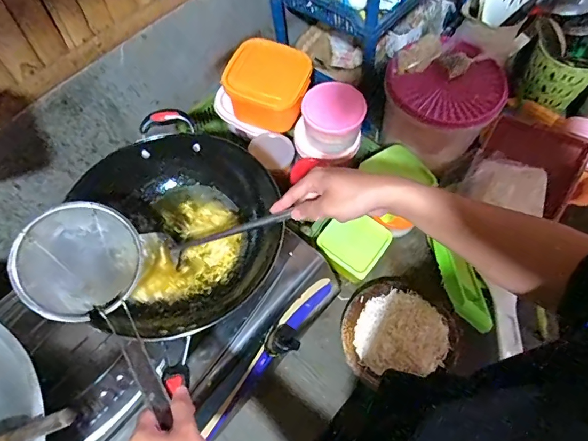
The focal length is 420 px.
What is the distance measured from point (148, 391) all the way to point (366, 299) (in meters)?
0.401

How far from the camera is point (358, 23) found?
29.33 inches

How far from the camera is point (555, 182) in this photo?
2.573 ft

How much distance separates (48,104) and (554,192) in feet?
2.920

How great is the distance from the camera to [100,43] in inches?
25.66

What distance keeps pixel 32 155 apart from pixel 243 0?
1.576ft

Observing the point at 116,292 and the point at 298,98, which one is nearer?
the point at 116,292

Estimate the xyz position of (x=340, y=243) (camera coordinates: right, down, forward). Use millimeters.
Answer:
(82, 41, 738)

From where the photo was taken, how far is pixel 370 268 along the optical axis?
735 mm

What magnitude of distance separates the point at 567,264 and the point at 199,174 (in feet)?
1.675

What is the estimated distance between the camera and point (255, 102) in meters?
0.762

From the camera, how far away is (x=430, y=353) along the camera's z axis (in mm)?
674

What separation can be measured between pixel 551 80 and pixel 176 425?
882 millimetres

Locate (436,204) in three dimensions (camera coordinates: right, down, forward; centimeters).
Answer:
(15.2, -1.7, 44.6)

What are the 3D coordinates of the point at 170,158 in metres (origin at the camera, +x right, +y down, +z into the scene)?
(-0.197, -0.099, 0.668)

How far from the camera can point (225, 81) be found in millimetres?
757

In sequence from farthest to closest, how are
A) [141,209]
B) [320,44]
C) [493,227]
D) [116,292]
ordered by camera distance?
[320,44] > [141,209] > [116,292] > [493,227]

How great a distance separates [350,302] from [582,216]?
1.704 feet

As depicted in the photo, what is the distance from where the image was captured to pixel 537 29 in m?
0.761

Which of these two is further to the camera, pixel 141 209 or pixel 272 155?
pixel 272 155

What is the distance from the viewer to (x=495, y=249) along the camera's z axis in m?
0.431

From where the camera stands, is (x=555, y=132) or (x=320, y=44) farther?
(x=320, y=44)

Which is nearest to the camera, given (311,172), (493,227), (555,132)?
(493,227)
